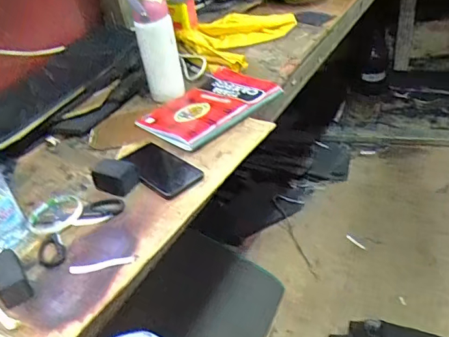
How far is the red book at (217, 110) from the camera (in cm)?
92.9
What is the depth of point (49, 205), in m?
0.727
